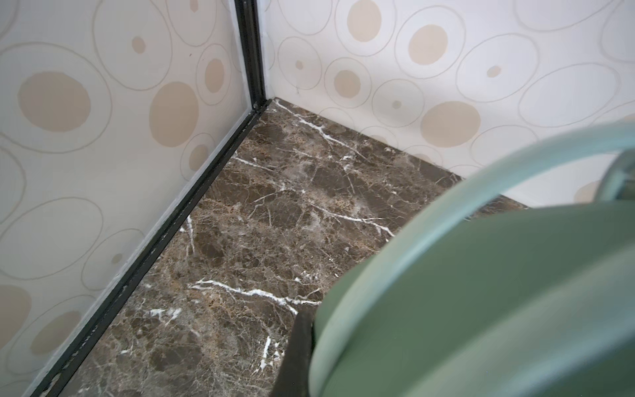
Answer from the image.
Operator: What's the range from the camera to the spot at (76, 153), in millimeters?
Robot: 266 millimeters.
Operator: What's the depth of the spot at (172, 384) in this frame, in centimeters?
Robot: 30.7 centimeters.
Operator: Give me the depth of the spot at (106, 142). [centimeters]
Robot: 29.3 centimeters.
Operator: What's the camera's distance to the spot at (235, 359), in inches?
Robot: 12.9 inches.
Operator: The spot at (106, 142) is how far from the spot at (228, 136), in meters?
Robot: 0.267 meters.
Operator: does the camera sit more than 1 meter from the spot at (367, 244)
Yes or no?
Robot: No.
